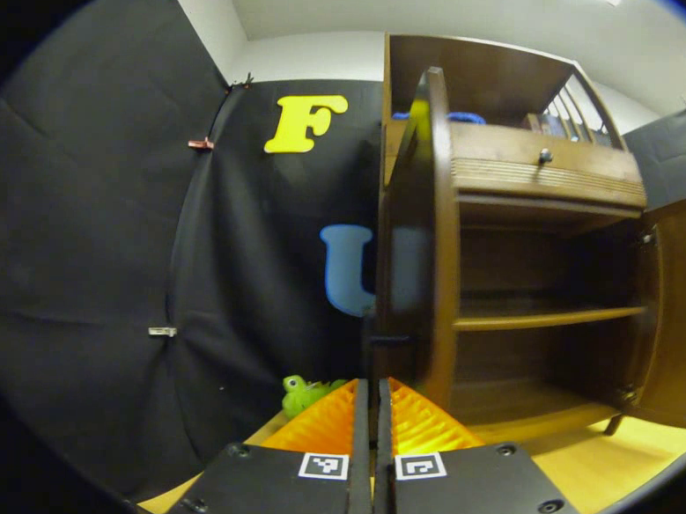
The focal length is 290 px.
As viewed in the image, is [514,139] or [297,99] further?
[297,99]

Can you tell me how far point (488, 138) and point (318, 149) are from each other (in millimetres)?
636

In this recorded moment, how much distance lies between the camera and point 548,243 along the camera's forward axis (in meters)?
0.627

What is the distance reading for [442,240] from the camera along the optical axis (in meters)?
0.145

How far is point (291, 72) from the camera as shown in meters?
1.409

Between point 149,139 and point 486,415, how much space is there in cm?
122.6

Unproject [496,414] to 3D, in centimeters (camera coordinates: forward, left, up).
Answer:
(49.2, -34.5, -42.4)

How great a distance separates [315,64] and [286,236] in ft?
4.737

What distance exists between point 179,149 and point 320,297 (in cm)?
74.0

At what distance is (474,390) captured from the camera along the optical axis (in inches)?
24.82

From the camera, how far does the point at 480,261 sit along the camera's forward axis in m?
0.689

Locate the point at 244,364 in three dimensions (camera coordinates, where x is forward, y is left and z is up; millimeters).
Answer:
(795, 316, -385)

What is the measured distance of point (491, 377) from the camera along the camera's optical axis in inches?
25.84

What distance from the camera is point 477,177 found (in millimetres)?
402

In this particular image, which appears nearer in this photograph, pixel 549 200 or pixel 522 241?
pixel 549 200

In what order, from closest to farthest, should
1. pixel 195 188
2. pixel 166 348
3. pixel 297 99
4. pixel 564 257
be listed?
pixel 564 257 → pixel 166 348 → pixel 195 188 → pixel 297 99

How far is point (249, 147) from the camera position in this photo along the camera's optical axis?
3.047ft

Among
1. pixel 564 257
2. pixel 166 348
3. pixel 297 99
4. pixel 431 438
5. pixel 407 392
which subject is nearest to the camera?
pixel 431 438

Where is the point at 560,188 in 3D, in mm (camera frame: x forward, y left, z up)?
(370, -376, 134)

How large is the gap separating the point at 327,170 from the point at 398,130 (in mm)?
478

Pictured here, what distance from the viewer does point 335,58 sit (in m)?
1.424

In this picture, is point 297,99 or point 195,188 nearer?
point 195,188

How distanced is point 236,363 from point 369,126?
1.028 meters
